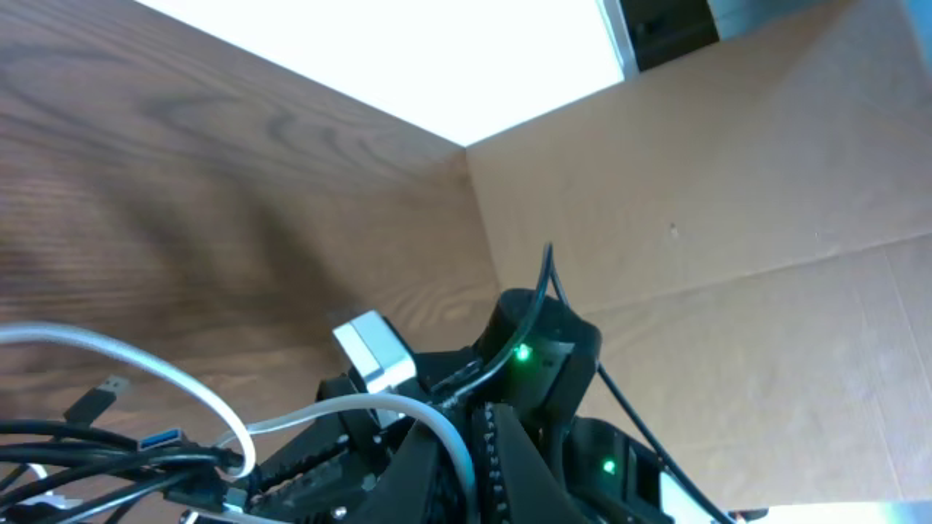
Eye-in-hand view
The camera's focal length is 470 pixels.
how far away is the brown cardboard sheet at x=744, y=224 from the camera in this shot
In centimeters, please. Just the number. 82.1
